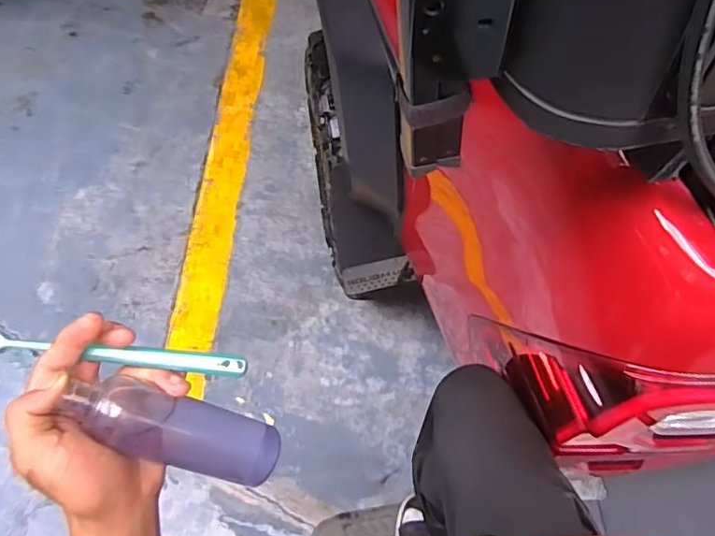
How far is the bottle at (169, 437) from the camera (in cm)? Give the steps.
Endpoints: (62, 394), (276, 466)
Physical span: about 16.0 cm
Span in pixels = sqrt((276 - 62)^2 + (466 - 394)^2) = 226 px
Focal length: about 560 px
Distance from the camera = focal length * physical span / span in pixels = 560 * 16.0 / 226 = 39.6 cm
